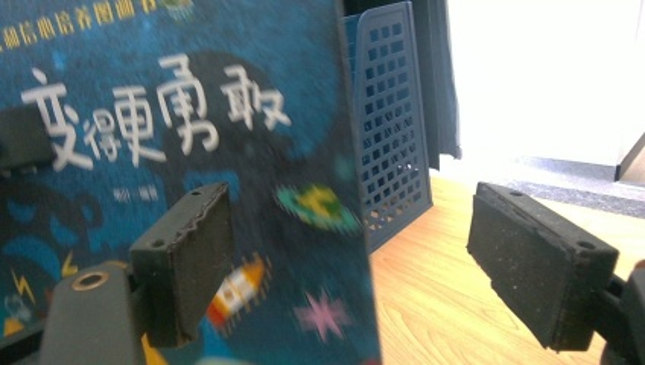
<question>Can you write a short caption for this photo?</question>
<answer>A dark blue picture book with Chinese writing stands near a robot gripper on a wooden table.</answer>
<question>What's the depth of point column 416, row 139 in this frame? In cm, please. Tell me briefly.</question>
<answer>It's about 43.1 centimetres away.</answer>
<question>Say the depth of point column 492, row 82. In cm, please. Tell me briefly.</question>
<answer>Close to 165.7 centimetres.</answer>
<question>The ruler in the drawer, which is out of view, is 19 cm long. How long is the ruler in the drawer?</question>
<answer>19 cm</answer>
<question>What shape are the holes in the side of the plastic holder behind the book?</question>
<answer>They are small and roughly square, laid out in a grid.</answer>
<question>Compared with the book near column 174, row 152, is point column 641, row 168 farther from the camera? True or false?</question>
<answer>True</answer>
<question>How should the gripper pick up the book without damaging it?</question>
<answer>It should hold the book firmly but gently by its edge, without bending the cover or creasing the pages.</answer>
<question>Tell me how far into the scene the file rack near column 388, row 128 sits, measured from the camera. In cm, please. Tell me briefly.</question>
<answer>The depth is 39.7 centimetres.</answer>
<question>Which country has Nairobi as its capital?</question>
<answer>Nairobi is the capital of Kenya.</answer>
